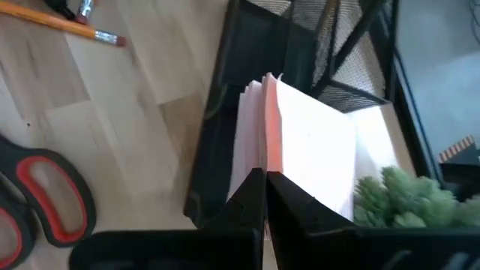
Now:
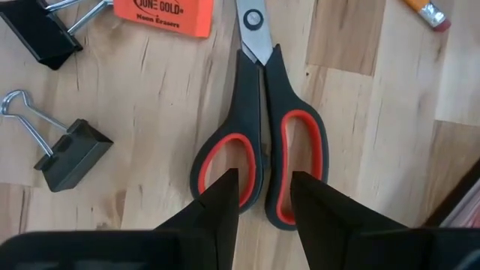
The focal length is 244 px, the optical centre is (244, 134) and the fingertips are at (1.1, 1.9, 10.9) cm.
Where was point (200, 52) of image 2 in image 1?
out of view
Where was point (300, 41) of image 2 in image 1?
[3, 101]
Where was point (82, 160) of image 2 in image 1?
out of view
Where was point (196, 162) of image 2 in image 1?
out of view
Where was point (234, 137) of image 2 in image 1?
out of view
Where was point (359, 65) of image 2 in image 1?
[72, 96]
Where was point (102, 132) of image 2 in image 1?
out of view
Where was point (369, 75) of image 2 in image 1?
[86, 99]
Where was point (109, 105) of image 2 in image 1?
out of view
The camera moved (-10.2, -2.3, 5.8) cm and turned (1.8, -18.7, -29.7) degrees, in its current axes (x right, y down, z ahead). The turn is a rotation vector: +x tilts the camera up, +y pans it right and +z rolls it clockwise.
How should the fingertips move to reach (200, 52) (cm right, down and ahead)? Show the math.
Same point in image 1: out of view, so can't triangulate
Estimated depth ≈ 13.3 cm
Right of the camera = (x − centre x) × depth / focal length = (200 − 244) × 13.3 / 244 = -2.4 cm
Down from the camera = (y − centre y) × depth / focal length = (52 − 134) × 13.3 / 244 = -4.5 cm
Offset = (right, down, depth) − fingertips = (-2.4, -4.5, 13.3) − (1.1, 1.9, 10.9) = (-3.5, -6.4, 2.4) cm
Between the fingers? no
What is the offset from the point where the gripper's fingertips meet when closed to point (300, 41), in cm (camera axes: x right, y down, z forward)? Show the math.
Same point in image 1: (3, 101)
Lens distortion: small
With the camera's turn undone = (3, 101) rotated by (-1.8, 18.7, 29.7) degrees = (158, 40)
Shift in x = 158 − 300 = -142 px
Pixels from centre = 158 − 244 = -86 px
Depth = (focal length × move right − pixels from centre × move ahead) / shift = (244 × (-10.2) − (-86) × 5.8) / (-142) = (-2488.8 − (-498.8)) / (-142) = -1990 / (-142) = 14.0 cm
Right of the camera = (x − centre x) × depth / focal length = (300 − 244) × 14.0 / 244 = 3.2 cm
Down from the camera = (y − centre y) × depth / focal length = (41 − 134) × 14.0 / 244 = -5.3 cm
Offset = (right, down, depth) − fingertips = (3.2, -5.3, 14.0) − (1.1, 1.9, 10.9) = (2.1, -7.2, 3.1) cm
Between the fingers? no
